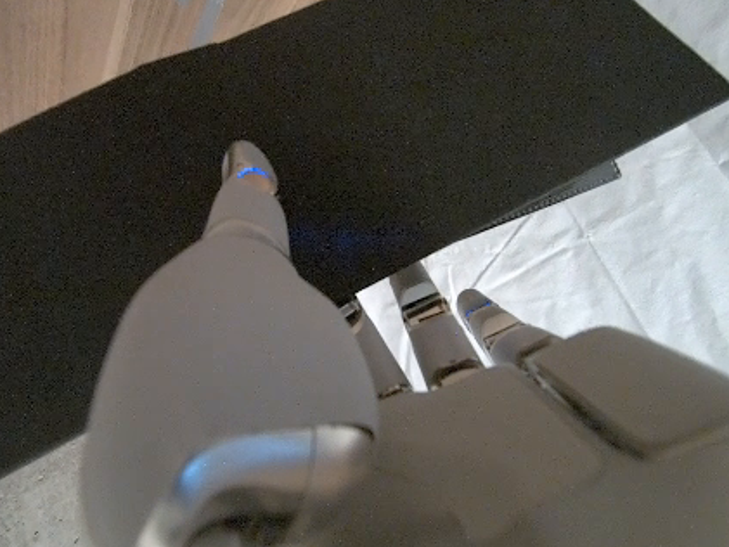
[request] whats closer to the camera the surface at (113, 75) or the surface at (584, 220)
[reply] the surface at (113, 75)
[request] From the camera, how far is the surface at (70, 502)? I need it in cm.
[reply] 58.0 centimetres
[request] Give me the direct distance from the surface at (70, 502) to the surface at (18, 54). I need it in cm.
[reply] 65.7 centimetres
[request] Is it more than 60 centimetres from the camera to the surface at (705, 353)?
[reply] nope
